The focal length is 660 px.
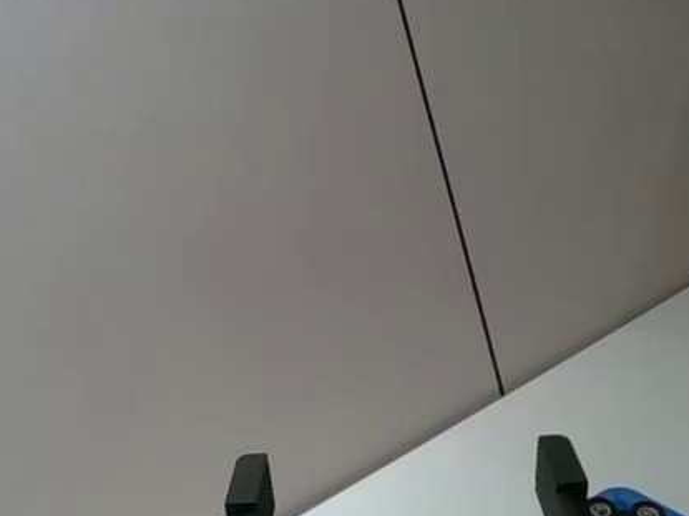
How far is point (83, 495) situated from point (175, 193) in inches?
8.85

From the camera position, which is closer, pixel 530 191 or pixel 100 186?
pixel 100 186

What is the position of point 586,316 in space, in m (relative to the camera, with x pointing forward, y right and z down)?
(0.640, 0.241, 0.058)

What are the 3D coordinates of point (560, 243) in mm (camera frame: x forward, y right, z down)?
(612, 205, -14)

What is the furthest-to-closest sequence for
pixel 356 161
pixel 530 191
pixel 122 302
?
pixel 530 191
pixel 356 161
pixel 122 302

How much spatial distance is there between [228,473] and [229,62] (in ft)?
1.021

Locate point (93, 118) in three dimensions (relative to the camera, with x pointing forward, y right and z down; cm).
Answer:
(43.8, -16.6, -9.3)

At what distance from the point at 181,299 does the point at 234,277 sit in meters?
0.041

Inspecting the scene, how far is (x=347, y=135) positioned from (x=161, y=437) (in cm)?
26.7

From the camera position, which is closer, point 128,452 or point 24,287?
point 24,287

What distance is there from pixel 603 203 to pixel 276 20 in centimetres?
35.8

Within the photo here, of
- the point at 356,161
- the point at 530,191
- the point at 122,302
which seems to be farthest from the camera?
the point at 530,191

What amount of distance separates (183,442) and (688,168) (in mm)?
559

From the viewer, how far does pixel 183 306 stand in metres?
0.481

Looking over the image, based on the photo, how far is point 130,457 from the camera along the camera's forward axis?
483 mm

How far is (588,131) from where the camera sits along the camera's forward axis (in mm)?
605

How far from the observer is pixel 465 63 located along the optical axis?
542 millimetres

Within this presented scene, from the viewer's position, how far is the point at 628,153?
0.629 meters

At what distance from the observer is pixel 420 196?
21.45 inches

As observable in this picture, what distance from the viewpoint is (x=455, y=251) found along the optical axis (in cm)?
56.7

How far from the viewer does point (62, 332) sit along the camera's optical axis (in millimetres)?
451

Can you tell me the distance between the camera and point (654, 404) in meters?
0.526

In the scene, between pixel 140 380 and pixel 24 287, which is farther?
pixel 140 380
